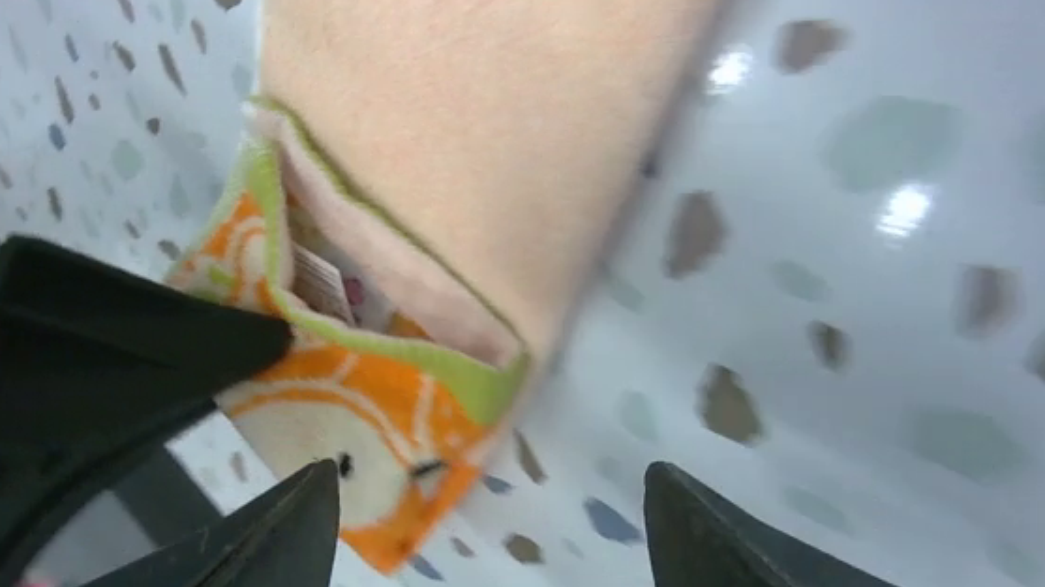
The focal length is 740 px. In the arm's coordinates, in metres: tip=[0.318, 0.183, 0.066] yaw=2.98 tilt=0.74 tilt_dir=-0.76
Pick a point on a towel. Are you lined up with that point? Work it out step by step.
Towel: at (454, 109)
Going straight down, the gripper lands at: (618, 385)
Gap right in the image ≈ -0.046 m
Gap up in the image ≈ 0.063 m
Image right, in the arm's axes = (cos(yaw), sin(yaw)) = (cos(2.98), sin(2.98)) = (-0.987, 0.161)
Image up, in the arm's axes = (-sin(yaw), cos(yaw)) = (-0.161, -0.987)
Move = gap right × image right + gap up × image up = -0.046 × (-0.987, 0.161) + 0.063 × (-0.161, -0.987) = (0.035, -0.070) m
Target = tip + move = (0.318, 0.183) + (0.035, -0.070) = (0.353, 0.113) m
Distance to move = √(0.035² + (-0.070)²) = 0.078 m
Lined up (within 0.02 m)? 0.078 ≥ 0.02, so no
